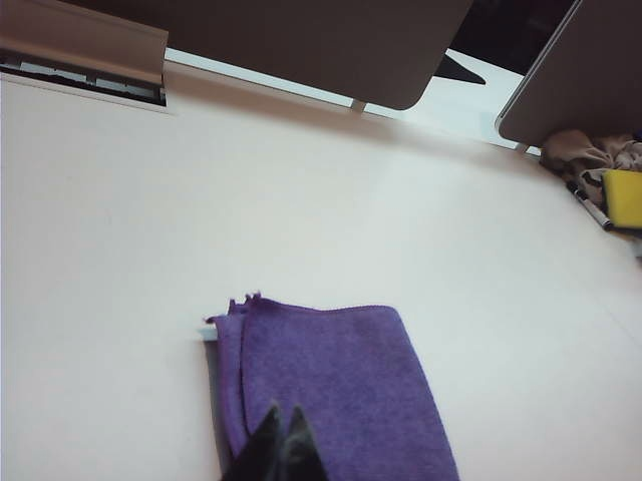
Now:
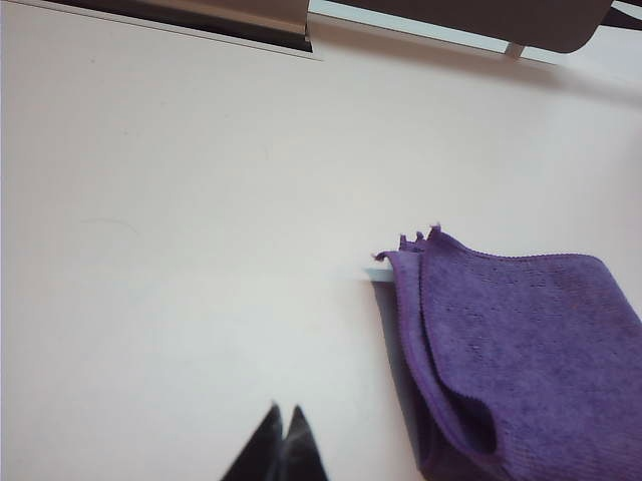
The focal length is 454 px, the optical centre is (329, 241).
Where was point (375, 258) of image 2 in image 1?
[206, 321]
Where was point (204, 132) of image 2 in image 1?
[45, 198]
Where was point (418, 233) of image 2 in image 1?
[247, 296]
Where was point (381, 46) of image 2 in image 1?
[237, 99]
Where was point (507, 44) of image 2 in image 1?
[351, 100]
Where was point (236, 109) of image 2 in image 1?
[81, 171]
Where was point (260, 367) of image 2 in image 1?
[89, 435]
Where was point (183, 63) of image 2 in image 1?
[26, 120]
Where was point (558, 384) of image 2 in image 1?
[344, 419]
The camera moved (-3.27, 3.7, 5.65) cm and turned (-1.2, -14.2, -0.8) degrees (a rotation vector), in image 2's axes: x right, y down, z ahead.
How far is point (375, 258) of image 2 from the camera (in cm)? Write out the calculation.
Same point in image 1: (206, 321)
Lens distortion: small
Corrected for the turn = (206, 321) rotated by (1.2, 14.2, 0.8) degrees = (321, 308)
Shift in x = 321 − 375 = -54 px
Pixels from centre = 321 − 329 = -8 px
Depth = (focal length × move right − pixels from centre × move ahead) ÷ shift = (454 × (-3.27) − (-8) × 5.65) ÷ (-54) = (-1484.58 − (-45.2)) ÷ (-54) = -1439.38 ÷ (-54) = 26.7 cm
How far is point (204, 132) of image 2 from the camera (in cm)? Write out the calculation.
Same point in image 1: (45, 198)
Lens distortion: small
Corrected for the turn = (45, 198) rotated by (1.2, 14.2, 0.8) degrees = (183, 191)
Shift in y = 191 − 132 = 59 px
Pixels from centre = 191 − 241 = -50 px
Depth = (focal length × move down − pixels from centre × move ahead) ÷ shift = (454 × 3.7 − (-50) × 5.65) ÷ 59 = (1679.8 − (-282.5)) ÷ 59 = 1962.3 ÷ 59 = 33.3 cm
